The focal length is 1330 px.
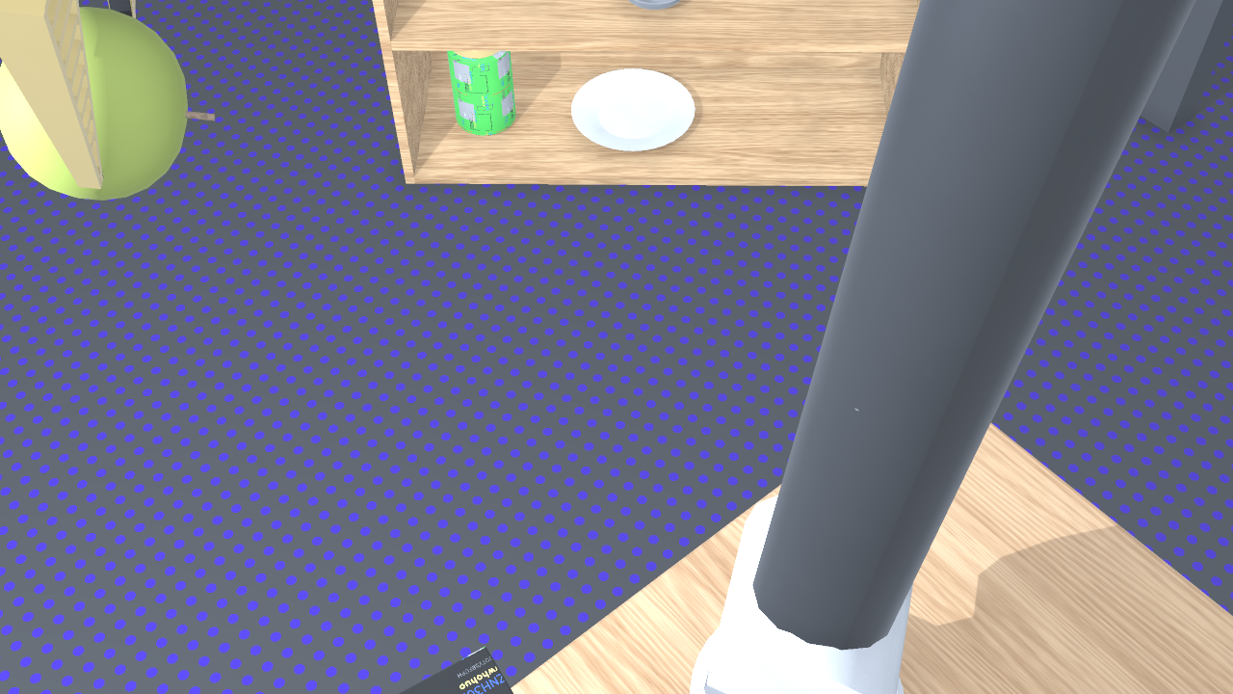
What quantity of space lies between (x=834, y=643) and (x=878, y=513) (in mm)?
107

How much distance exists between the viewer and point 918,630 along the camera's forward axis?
29.53 inches

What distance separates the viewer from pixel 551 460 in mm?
1557

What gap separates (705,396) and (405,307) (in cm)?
40.5

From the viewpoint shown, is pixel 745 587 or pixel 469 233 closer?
pixel 745 587

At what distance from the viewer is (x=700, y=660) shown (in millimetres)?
704

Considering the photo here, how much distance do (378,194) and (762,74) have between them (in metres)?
0.59

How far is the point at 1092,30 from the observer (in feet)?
1.03

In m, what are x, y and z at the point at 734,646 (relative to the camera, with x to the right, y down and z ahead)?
(0.053, 0.133, 0.594)

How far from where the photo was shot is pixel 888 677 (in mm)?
590

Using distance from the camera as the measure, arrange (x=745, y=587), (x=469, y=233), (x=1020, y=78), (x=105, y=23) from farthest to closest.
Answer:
(x=469, y=233) > (x=745, y=587) > (x=105, y=23) > (x=1020, y=78)

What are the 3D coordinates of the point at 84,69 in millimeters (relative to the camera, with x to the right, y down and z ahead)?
(-163, -85, 408)

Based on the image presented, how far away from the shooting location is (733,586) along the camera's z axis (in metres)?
0.63

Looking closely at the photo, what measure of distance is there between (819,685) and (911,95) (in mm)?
303

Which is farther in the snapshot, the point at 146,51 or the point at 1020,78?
the point at 146,51

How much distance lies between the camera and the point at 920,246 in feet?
1.27

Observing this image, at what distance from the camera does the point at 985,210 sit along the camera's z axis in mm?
365

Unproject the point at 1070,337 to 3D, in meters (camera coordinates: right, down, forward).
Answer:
(0.567, -0.011, 1.665)

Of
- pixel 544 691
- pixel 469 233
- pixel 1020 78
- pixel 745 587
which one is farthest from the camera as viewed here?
pixel 469 233

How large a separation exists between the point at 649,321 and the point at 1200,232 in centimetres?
75.0

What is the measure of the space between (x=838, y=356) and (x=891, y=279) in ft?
0.17

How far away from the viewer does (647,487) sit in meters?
1.53
